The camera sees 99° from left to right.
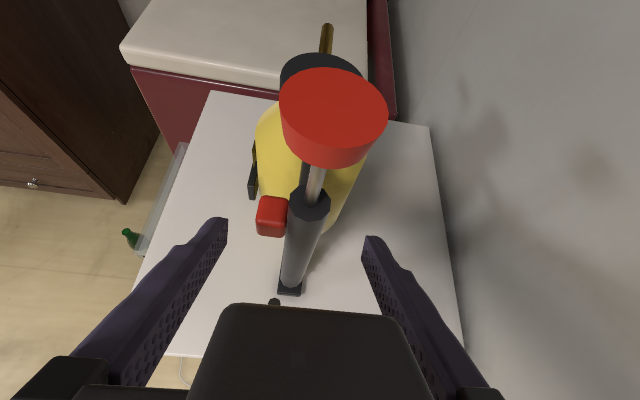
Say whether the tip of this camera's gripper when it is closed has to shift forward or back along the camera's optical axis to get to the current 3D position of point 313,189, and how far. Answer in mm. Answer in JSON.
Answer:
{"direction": "back", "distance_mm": 23}

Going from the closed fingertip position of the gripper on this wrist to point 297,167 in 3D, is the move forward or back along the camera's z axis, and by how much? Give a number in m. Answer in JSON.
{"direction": "forward", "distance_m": 0.069}

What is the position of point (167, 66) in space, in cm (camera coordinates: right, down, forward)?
(-29.4, -25.7, 53.4)

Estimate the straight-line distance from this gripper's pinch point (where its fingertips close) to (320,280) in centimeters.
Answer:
19.2

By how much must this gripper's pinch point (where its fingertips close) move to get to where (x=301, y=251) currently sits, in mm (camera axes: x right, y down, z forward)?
(0, 14, 38)

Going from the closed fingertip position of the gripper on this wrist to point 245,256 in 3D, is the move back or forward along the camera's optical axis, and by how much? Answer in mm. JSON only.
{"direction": "forward", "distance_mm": 176}

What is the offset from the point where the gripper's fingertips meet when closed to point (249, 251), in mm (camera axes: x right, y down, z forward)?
(-74, 41, 180)

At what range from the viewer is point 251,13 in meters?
0.616

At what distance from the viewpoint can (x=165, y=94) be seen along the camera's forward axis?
0.595 metres

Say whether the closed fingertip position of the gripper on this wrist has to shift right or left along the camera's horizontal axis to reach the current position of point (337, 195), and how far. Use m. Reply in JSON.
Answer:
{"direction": "right", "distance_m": 0.031}

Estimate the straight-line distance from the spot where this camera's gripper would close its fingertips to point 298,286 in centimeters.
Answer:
17.5

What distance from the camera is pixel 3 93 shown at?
2.246ft

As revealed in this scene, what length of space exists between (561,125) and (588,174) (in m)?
0.055

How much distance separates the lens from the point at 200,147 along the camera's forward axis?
409mm

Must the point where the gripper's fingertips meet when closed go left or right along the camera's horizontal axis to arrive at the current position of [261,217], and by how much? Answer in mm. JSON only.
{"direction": "left", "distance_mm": 23}

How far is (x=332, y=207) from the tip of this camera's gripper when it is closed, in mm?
133

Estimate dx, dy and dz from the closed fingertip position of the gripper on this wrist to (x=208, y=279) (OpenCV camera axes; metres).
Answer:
(-0.116, 0.069, 0.157)

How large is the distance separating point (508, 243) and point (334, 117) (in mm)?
286

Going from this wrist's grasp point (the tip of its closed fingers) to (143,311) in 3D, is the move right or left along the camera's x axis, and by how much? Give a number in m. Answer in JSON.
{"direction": "left", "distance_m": 0.039}

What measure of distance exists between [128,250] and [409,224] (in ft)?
3.978
